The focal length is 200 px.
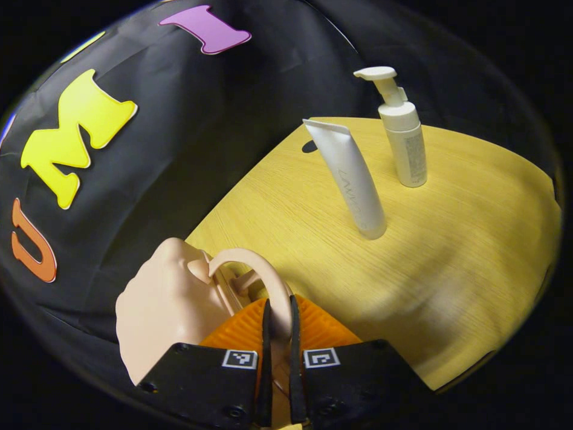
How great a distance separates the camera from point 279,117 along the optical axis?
1.592 feet

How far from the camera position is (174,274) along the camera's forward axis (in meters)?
0.140

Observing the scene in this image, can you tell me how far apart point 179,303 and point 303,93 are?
63.2cm

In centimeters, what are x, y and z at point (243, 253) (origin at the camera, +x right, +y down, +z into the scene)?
(-3.6, 3.6, 15.5)

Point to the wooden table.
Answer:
(471, 270)

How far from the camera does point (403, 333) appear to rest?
121 mm

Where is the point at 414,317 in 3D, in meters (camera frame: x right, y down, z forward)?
(0.122, 0.110, 0.126)

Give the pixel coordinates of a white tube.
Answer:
[346, 178]

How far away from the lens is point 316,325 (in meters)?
0.091

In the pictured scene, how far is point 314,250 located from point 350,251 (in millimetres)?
49

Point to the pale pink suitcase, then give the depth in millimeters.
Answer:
(169,305), 116 millimeters

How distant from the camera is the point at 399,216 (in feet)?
0.682

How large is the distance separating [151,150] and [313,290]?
460mm

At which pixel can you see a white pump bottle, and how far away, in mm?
[401,133], 152 mm

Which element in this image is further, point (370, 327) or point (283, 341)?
point (370, 327)

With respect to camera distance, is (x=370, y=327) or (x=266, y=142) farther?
(x=266, y=142)

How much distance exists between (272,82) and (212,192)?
392mm

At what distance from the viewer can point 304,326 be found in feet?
0.300

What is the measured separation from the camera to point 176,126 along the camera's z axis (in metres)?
0.349

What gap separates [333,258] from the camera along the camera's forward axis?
218 mm

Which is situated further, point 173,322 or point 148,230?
point 148,230
